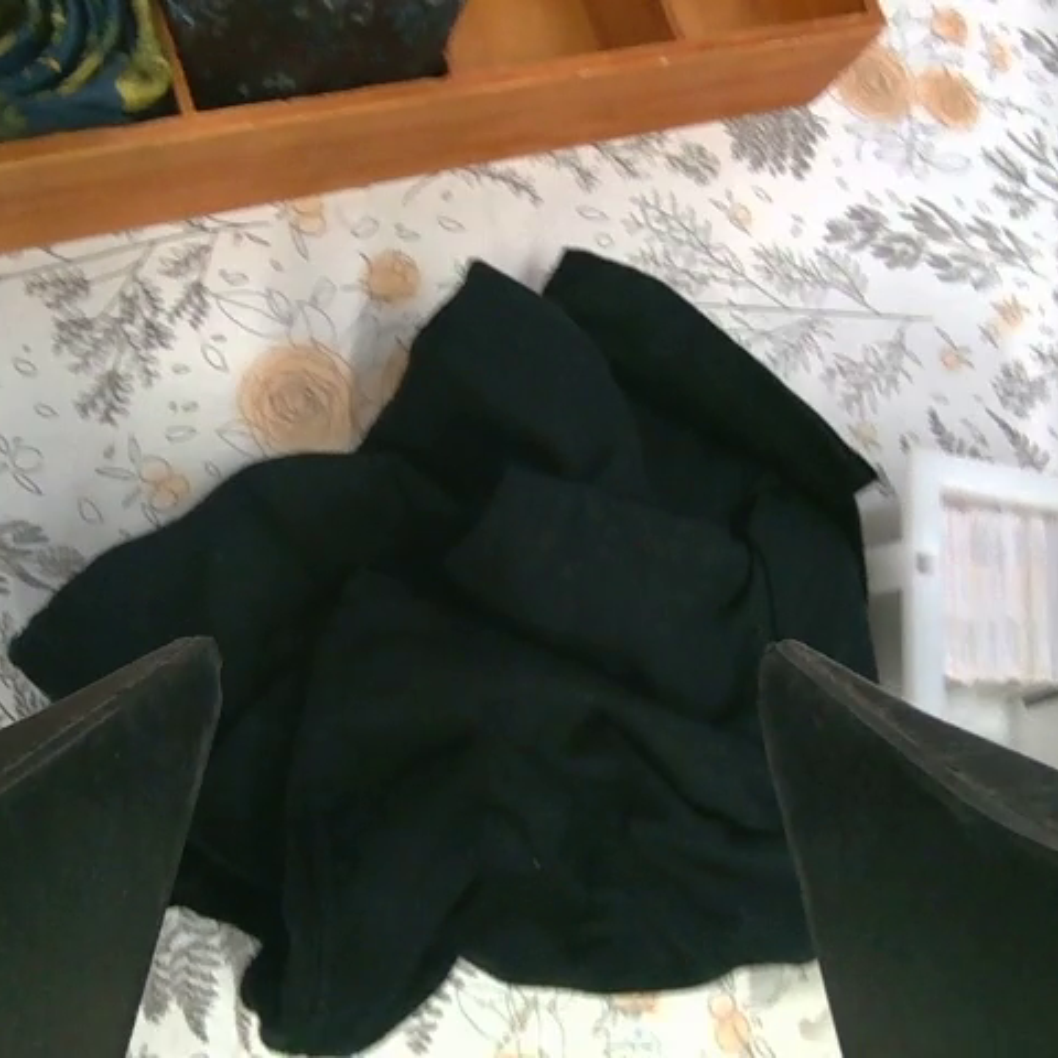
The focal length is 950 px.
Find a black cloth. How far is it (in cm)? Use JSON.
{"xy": [490, 596], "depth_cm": 24.9}
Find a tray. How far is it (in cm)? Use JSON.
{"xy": [574, 71], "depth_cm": 30.7}
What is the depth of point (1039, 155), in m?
0.427
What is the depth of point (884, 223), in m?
0.394
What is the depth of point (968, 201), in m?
0.409
